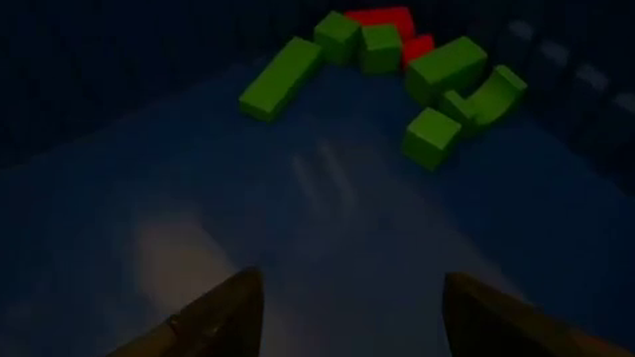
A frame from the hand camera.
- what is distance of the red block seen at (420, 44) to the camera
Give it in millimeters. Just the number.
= 379
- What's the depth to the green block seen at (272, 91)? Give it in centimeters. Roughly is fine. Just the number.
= 35
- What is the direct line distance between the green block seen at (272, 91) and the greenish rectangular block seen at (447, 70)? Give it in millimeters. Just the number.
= 142
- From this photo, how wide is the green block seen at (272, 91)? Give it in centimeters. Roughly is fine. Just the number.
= 3
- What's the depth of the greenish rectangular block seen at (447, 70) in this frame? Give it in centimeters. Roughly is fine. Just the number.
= 35
